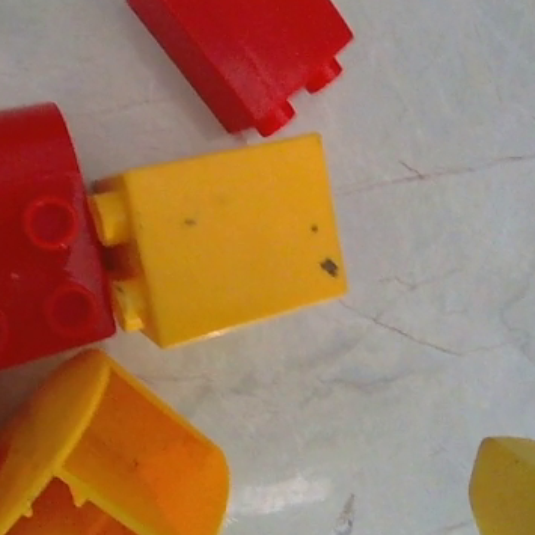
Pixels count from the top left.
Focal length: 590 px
Question: With x increasing rightward, is the step dx from the image centre to the upturned orange curved brick at pixel 89,502 positive?
Answer: No

Question: If this image had been mistakenly mirrored left-to-right, on which side of the yellow brick at pixel 226,237 would the upturned orange curved brick at pixel 89,502 appear, left or right?
Answer: Right

Question: Turn the image a quarter turn anticlockwise: which of the yellow brick at pixel 226,237 or the upturned orange curved brick at pixel 89,502 is then nearer the left-hand edge?
Answer: The yellow brick

